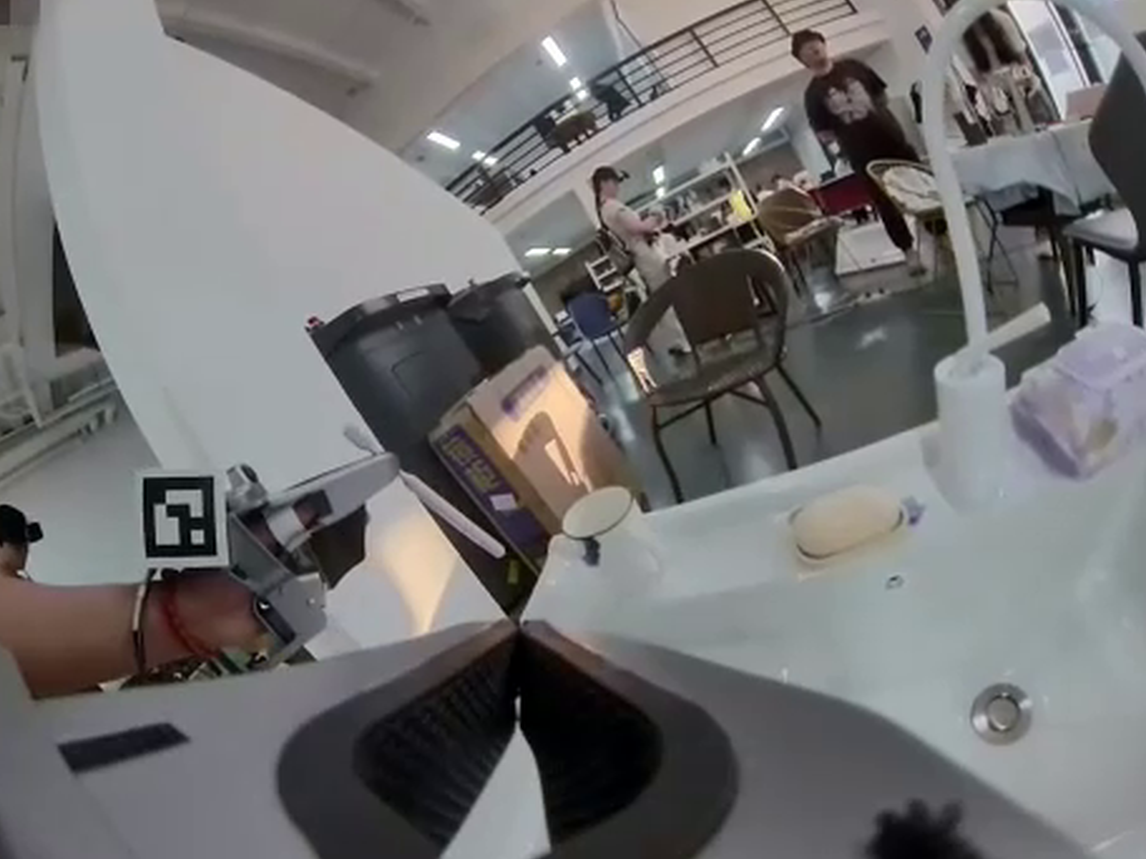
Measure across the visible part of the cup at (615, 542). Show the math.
Actual size ≈ 6.4 cm
Edges: (584, 558), (646, 527)
Size in the image = √((646 − 584)² + (558 − 527)²) = 69 px
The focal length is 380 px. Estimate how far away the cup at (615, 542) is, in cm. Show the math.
Distance = focal length × actual size ÷ size in the image = 380 × 6.4 ÷ 69 = 35.2 cm
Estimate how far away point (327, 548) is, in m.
0.285
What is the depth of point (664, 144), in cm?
459.8
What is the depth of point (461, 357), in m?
1.192
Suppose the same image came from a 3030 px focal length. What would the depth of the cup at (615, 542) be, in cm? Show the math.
Distance = focal length × actual size ÷ size in the image = 3030 × 6.4 ÷ 69 = 281.0 cm
